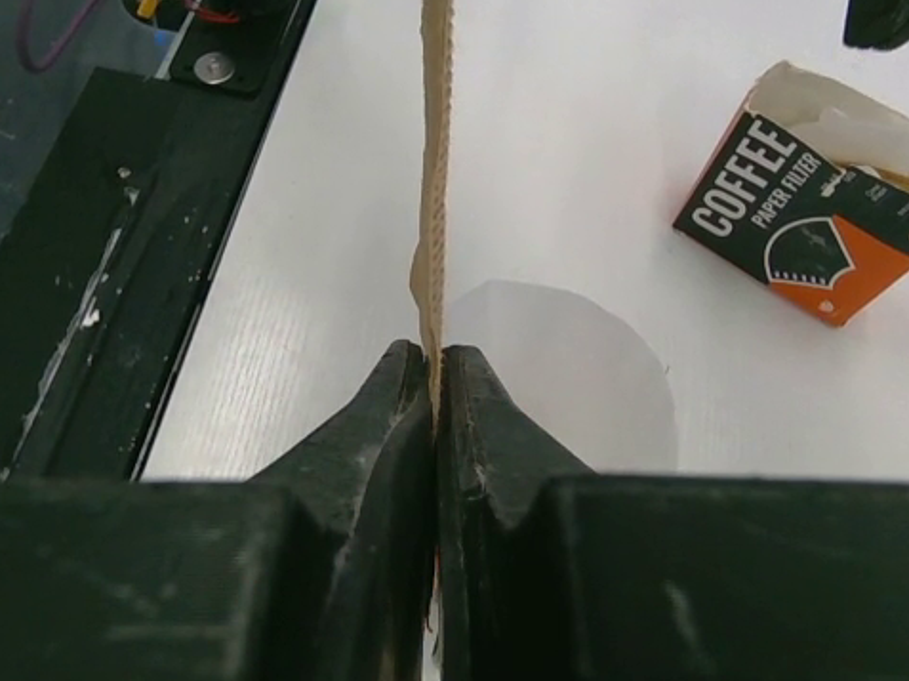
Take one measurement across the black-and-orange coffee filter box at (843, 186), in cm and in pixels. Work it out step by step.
Physical size ≈ 13.6 cm
Opposite edges: (781, 293), (889, 109)
Size in pixels = √((889 - 781)² + (293 - 109)²) = 213 px
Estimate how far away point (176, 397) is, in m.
0.45
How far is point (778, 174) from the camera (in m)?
0.45
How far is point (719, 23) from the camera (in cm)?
63.8
